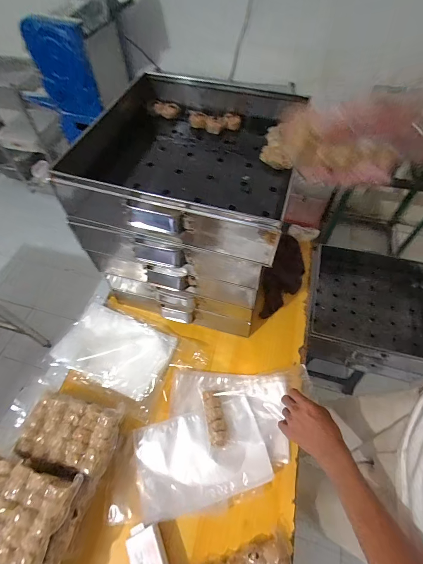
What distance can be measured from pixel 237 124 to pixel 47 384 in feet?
2.40

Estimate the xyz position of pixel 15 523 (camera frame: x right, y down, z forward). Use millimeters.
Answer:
(-316, 389, 438)

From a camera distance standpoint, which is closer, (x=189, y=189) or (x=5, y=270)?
(x=189, y=189)

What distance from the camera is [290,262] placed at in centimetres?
89.9

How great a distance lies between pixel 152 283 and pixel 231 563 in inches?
21.05

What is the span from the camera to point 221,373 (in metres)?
0.70

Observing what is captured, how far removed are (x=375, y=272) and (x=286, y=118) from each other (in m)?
0.74

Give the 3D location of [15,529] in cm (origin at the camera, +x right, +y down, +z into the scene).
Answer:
(-31.2, 39.4, 43.3)

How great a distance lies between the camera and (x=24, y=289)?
65.39 inches

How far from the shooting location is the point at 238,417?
63.6cm

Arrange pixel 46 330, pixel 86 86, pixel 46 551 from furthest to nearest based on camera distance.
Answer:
pixel 46 330 > pixel 86 86 > pixel 46 551

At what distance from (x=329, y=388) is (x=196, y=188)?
124.9cm

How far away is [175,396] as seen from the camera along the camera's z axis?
2.165 feet

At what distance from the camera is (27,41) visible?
1159mm

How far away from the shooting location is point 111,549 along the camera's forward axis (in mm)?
530

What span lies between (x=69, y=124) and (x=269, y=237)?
1594 millimetres

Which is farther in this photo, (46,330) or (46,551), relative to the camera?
(46,330)

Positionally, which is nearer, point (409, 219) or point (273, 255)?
point (273, 255)

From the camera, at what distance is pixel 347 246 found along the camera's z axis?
217.2cm

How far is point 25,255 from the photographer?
1678 mm

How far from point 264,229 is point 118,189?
9.23 inches

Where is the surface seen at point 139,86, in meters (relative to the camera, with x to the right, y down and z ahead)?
(-0.164, -0.444, 0.644)

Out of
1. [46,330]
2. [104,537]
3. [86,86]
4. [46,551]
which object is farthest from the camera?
[46,330]
